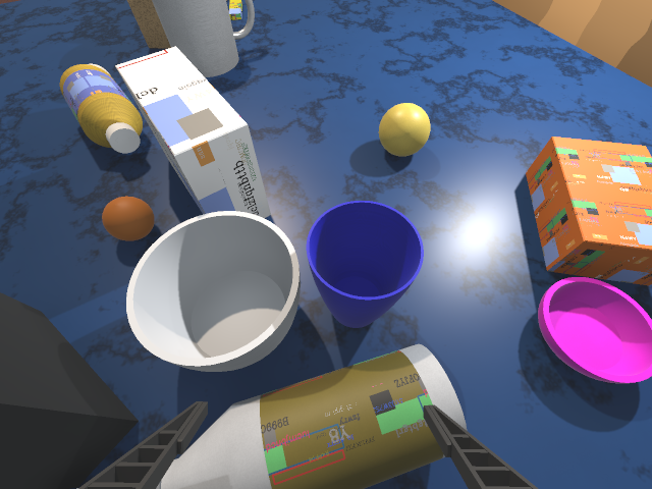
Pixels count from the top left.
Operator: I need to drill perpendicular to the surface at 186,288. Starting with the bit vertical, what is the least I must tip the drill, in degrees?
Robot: About 73°
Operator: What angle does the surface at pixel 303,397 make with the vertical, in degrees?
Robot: About 52°
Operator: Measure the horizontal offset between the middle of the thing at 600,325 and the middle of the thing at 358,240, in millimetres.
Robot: About 184 mm
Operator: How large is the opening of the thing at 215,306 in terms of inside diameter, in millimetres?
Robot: About 104 mm
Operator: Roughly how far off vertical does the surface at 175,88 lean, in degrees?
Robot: About 90°
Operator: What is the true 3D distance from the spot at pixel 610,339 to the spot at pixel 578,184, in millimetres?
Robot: About 132 mm
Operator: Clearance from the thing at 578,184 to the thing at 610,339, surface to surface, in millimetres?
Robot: About 17 mm
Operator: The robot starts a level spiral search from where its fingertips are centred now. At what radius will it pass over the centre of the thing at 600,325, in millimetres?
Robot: About 219 mm
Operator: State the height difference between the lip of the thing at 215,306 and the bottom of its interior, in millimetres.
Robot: About 66 mm
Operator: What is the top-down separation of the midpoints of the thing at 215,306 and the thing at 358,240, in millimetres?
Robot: About 99 mm
